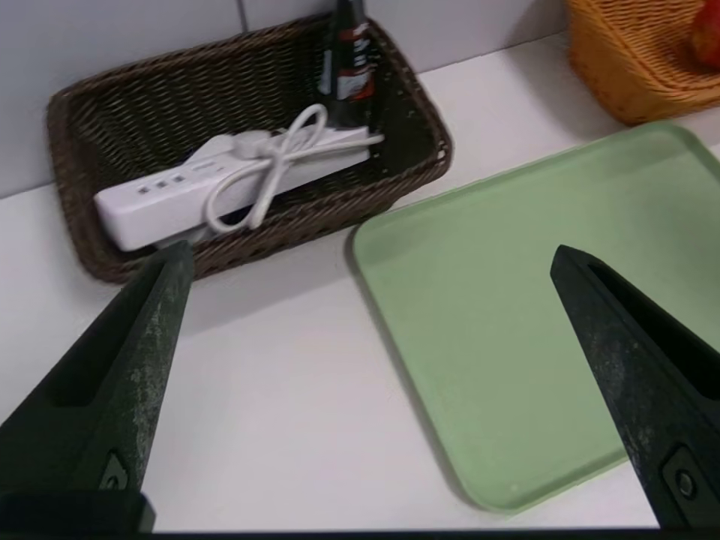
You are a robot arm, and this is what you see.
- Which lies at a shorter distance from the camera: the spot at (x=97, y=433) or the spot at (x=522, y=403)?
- the spot at (x=97, y=433)
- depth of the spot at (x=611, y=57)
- 48 cm, roughly.
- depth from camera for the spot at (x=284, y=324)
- The spot at (x=284, y=324) sits about 42 cm away.
